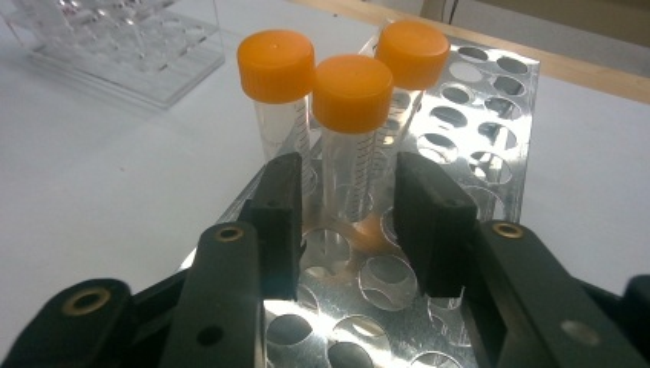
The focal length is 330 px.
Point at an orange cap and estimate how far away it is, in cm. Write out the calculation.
Location: (273, 51)
Endpoints: (239, 66), (313, 66)
Size in pixels = 313 − 239 = 74 px
True size ≈ 1.9 cm
Depth = focal length × true size / size in pixels = 330 × 1.9 / 74 = 8.5 cm
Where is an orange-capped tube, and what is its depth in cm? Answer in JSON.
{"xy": [353, 88], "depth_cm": 8.0}
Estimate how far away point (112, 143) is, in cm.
23.6
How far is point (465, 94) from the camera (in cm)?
17.7
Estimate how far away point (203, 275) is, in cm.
6.2
